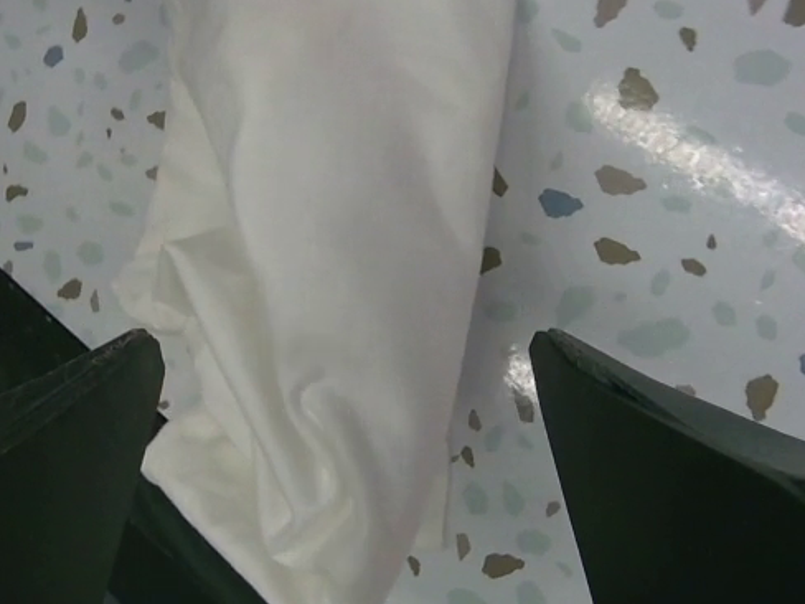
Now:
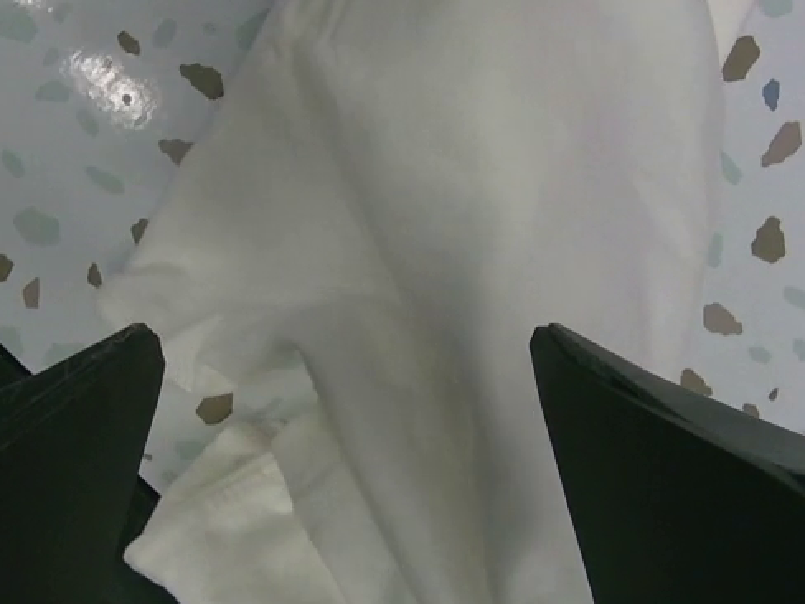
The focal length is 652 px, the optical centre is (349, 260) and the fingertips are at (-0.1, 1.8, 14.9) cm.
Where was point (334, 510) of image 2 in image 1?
[208, 375]
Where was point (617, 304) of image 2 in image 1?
[375, 157]
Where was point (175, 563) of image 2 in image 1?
[164, 460]
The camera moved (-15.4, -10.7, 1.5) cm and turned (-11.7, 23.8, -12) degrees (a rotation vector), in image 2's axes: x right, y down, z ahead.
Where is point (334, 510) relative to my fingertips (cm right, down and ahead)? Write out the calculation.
Match in image 1: (208, 375)
Lens distortion: small
Without the rotation = (208, 375) rotated by (11.7, -23.8, 12) degrees = (-132, 179)
Parallax in x = -132 - 334 = -466 px
Pixels from centre = -132 - 349 = -481 px
Depth = (focal length * move right - pixels from centre * move ahead) / parallax = (652 * (-15.4) - (-481) * 1.5) / (-466) = (-10040.8 - (-721.5)) / (-466) = -9319.3 / (-466) = 20.0 cm
Right of the camera = (x - centre x) * depth / focal length = (334 - 349) * 20.0 / 652 = -0.5 cm
Down from the camera = (y - centre y) * depth / focal length = (510 - 260) * 20.0 / 652 = 7.7 cm
From the fingertips = (right, down, depth) - fingertips = (-0.5, 7.7, 20.0) - (-0.1, 1.8, 14.9) = (-0.4, 5.9, 5.1) cm
Between the fingers? no
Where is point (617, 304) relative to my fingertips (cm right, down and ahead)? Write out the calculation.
Match in image 1: (375, 157)
Lens distortion: small
Without the rotation = (375, 157) rotated by (11.7, -23.8, 12) degrees = (127, -21)
Parallax in x = 127 - 617 = -490 px
Pixels from centre = 127 - 349 = -222 px
Depth = (focal length * move right - pixels from centre * move ahead) / parallax = (652 * (-15.4) - (-222) * 1.5) / (-490) = (-10040.8 - (-333)) / (-490) = -9707.8 / (-490) = 19.8 cm
Right of the camera = (x - centre x) * depth / focal length = (617 - 349) * 19.8 / 652 = 8.1 cm
Down from the camera = (y - centre y) * depth / focal length = (304 - 260) * 19.8 / 652 = 1.3 cm
From the fingertips = (right, down, depth) - fingertips = (8.1, 1.3, 19.8) - (-0.1, 1.8, 14.9) = (8.2, -0.5, 4.9) cm
Between the fingers? no
